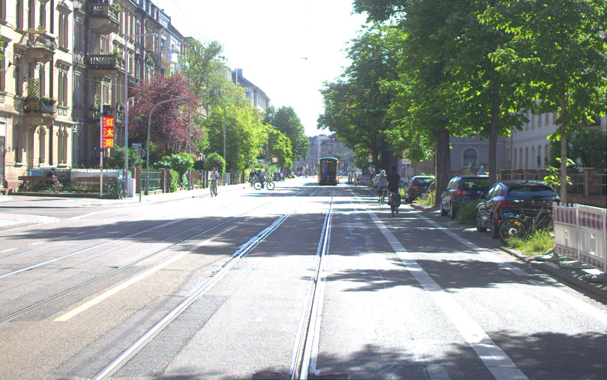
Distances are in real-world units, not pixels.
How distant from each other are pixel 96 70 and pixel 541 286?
2448 inches

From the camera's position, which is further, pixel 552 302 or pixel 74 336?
pixel 552 302

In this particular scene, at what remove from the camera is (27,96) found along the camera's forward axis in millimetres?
58729

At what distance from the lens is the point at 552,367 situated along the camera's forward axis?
29.1 feet

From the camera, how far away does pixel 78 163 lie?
228ft

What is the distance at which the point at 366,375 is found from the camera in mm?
8234

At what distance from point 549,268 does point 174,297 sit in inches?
334

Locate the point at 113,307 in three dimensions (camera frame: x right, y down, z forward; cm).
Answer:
(-206, 132, 1192)

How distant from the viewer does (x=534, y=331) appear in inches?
429

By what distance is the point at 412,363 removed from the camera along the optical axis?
348 inches

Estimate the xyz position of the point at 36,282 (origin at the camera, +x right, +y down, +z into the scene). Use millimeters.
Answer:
(-3574, 1294, 14630)

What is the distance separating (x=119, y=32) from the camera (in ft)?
258

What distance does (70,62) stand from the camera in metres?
66.8

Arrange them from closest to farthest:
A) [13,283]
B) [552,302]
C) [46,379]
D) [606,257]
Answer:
[46,379], [552,302], [13,283], [606,257]

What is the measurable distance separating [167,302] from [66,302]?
1162 millimetres

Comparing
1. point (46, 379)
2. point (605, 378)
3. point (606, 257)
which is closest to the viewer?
point (46, 379)

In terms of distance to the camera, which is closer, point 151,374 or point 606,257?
point 151,374

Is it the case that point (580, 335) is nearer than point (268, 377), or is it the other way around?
point (268, 377)

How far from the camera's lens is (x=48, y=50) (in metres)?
60.4

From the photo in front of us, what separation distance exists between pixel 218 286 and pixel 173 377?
642 cm

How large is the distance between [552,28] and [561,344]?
43.4 feet

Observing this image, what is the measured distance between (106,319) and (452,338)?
3484 millimetres

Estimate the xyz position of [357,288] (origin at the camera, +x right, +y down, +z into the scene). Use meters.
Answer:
(0.74, 1.34, 14.36)
